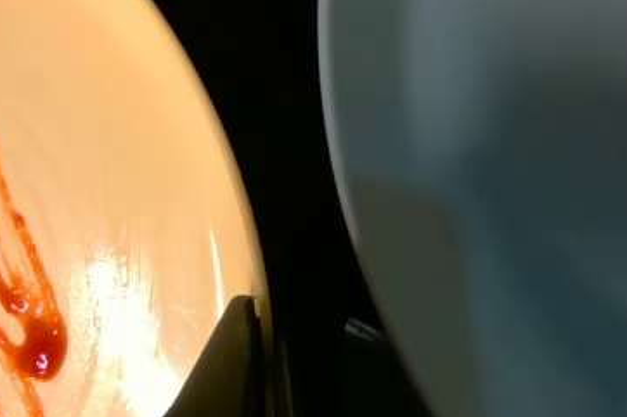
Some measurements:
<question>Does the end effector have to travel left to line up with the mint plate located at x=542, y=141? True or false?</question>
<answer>False.</answer>
